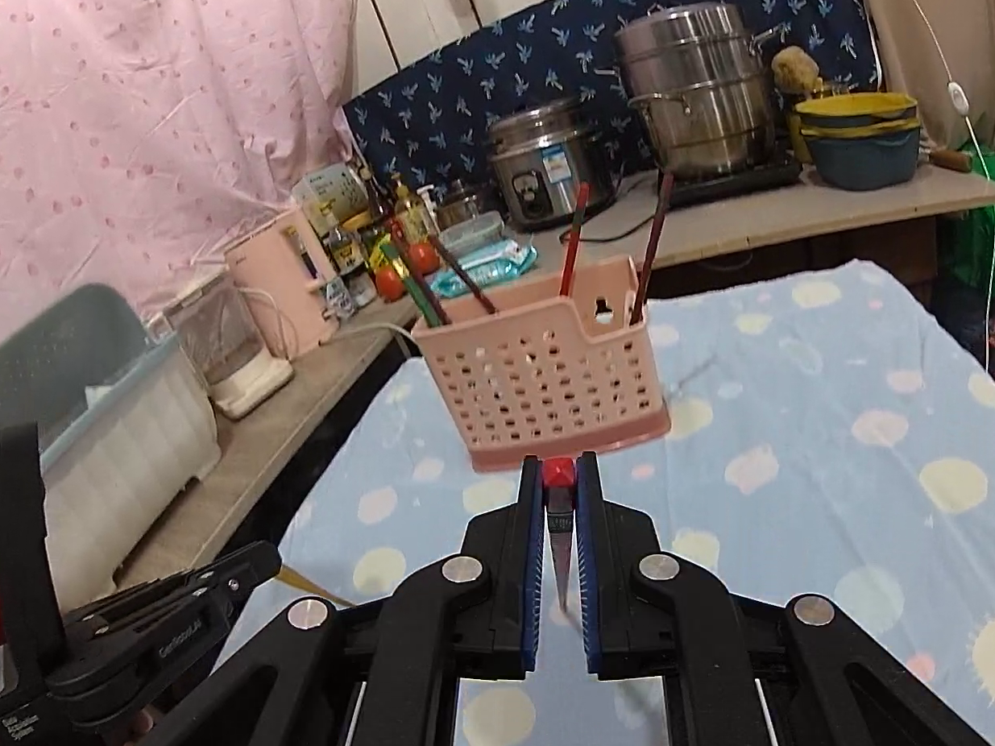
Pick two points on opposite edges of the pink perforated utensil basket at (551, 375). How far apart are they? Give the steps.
Physical span ≈ 18.0 cm
Opposite edges: (441, 393), (650, 344)
Span in the image = √((650 - 441)² + (393 - 344)²) = 215 px
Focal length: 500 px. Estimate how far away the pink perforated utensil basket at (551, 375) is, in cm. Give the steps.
Distance from the camera = focal length × physical span / span in the image = 500 × 18.0 / 215 = 41.9 cm
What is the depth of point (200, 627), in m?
0.116
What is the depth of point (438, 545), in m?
0.380
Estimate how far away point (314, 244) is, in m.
0.788
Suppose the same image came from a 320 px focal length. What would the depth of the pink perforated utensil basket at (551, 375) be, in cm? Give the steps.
Distance from the camera = focal length × physical span / span in the image = 320 × 18.0 / 215 = 26.8 cm
